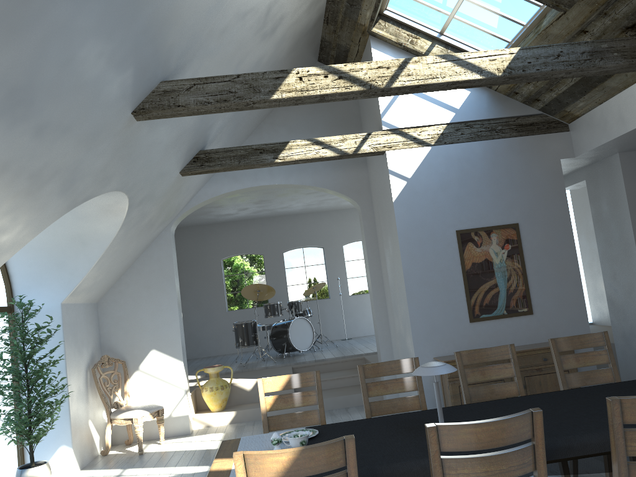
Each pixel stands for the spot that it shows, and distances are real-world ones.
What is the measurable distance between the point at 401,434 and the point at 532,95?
463 cm

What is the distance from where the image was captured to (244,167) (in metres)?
6.28

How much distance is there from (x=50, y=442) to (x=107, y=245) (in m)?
2.17

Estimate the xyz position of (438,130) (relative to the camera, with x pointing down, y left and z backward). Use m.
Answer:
(-1.26, -1.40, -6.40)

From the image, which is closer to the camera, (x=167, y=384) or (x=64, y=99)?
(x=64, y=99)

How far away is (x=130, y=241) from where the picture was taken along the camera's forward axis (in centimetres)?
648

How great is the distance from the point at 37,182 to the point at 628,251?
626cm

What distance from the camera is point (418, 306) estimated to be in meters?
6.14

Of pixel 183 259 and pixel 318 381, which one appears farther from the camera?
pixel 183 259

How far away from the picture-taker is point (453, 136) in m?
6.40

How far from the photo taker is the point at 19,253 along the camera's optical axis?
5851mm

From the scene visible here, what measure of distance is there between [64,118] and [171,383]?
4.47 metres

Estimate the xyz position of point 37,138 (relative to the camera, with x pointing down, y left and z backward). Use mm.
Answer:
(-620, 1734, -3405)

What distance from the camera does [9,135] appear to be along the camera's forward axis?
316cm

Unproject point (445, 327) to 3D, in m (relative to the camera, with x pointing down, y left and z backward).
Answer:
(0.99, -1.42, -6.14)

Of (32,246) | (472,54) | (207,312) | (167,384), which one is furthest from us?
(207,312)

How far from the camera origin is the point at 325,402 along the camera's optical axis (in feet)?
24.5

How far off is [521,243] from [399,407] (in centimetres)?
306

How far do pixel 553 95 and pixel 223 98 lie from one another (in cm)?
381

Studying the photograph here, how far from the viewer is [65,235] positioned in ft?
19.0

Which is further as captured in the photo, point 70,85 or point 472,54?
point 472,54

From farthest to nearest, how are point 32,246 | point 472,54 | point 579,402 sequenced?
point 32,246, point 472,54, point 579,402

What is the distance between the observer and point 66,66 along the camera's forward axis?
123 inches
